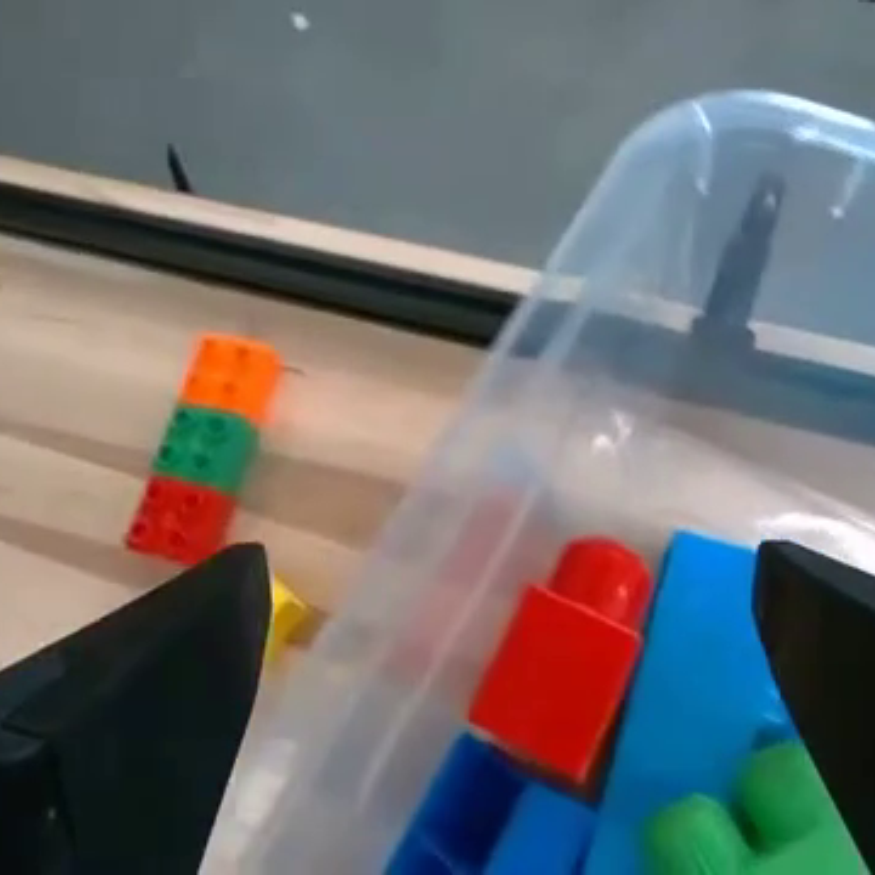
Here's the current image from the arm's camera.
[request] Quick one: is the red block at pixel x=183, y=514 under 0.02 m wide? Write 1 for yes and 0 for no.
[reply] 0
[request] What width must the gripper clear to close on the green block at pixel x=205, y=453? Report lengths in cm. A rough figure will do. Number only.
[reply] 4
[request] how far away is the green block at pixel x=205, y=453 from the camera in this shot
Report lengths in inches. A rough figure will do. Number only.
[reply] 13
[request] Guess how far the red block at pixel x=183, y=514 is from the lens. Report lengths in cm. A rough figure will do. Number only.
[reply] 31
